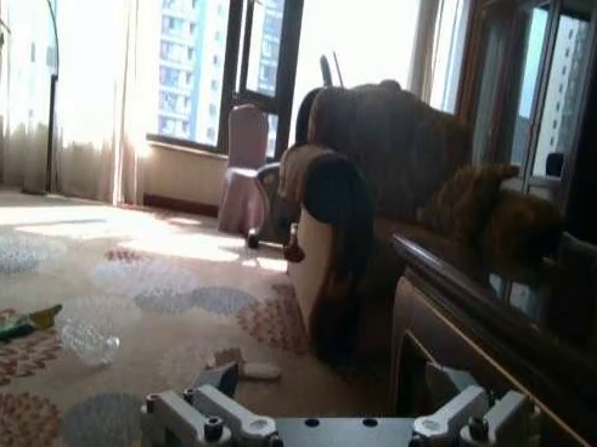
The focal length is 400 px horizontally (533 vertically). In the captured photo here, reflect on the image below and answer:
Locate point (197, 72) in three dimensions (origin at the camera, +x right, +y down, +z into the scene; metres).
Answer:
(-1.012, -1.136, 4.078)

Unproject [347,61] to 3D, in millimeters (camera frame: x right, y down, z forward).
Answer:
(512, -1272, 4212)

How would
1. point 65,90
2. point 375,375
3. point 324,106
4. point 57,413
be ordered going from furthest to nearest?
point 65,90
point 324,106
point 375,375
point 57,413

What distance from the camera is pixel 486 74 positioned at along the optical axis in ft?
12.694

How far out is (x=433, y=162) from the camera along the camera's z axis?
7.308 ft

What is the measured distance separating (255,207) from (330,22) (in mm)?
1768

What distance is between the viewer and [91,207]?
3571 millimetres

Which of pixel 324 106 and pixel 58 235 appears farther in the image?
pixel 58 235

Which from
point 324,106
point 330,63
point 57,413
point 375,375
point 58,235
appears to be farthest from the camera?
point 330,63

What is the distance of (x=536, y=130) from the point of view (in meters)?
3.179

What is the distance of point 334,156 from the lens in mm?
1577

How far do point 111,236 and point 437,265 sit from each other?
2445mm

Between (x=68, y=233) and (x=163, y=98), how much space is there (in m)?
1.687

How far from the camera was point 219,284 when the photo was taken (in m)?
2.287

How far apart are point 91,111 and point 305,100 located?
248.6 cm

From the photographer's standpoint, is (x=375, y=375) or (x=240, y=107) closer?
(x=375, y=375)

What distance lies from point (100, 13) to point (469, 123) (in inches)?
141.37

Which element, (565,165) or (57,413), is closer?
(57,413)

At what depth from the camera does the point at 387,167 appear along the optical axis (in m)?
2.181

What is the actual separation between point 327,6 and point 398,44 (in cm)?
80.5

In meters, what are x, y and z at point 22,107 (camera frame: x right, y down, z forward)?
(-2.492, -0.784, 3.693)

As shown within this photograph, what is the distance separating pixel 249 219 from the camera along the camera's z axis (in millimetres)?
3540

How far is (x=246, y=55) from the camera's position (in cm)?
407.3
